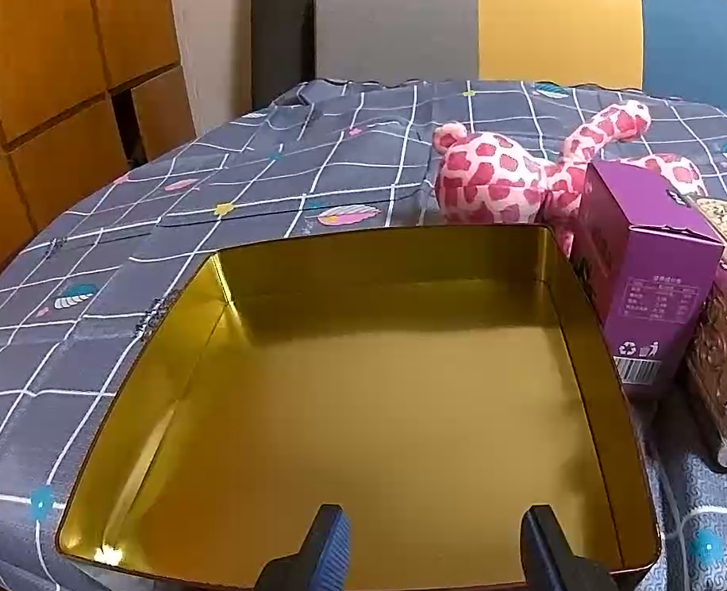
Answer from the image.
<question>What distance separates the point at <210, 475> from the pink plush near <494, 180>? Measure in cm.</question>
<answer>Around 29.4cm</answer>
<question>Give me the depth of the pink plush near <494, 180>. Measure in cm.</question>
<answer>Around 37.1cm</answer>
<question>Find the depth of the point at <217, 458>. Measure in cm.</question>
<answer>Around 27.7cm</answer>
